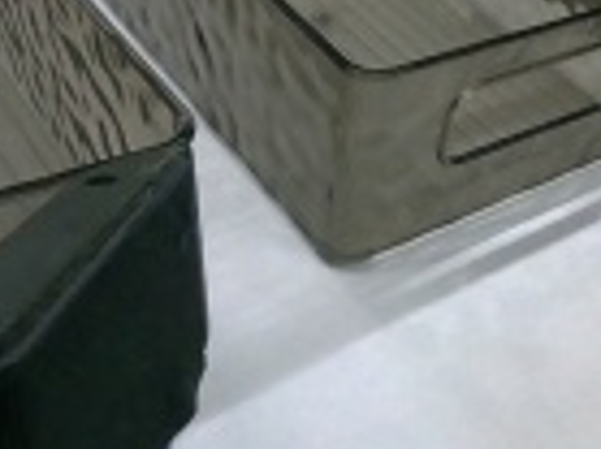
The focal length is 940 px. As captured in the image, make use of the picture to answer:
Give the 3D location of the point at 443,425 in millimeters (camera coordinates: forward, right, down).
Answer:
(263, 40, 55)

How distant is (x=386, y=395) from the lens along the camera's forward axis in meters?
0.270

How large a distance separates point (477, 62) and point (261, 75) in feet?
0.233

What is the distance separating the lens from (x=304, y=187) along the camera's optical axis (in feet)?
0.986

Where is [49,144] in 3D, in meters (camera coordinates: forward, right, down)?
(0.333, -0.081, -0.028)

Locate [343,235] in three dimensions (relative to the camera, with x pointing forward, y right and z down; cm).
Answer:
(29.4, 1.4, 0.3)

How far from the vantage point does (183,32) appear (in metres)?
0.345

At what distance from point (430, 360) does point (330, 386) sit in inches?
1.20

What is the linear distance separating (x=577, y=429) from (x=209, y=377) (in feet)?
0.339

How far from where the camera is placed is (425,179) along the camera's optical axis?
0.963ft

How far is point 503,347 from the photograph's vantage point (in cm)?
28.3

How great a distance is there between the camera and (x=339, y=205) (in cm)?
28.7

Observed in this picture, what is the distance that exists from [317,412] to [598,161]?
15.7cm

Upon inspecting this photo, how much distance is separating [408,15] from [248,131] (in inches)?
5.17

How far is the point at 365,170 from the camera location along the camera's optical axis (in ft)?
0.905

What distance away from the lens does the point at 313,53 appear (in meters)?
0.263

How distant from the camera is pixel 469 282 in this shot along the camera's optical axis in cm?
30.2
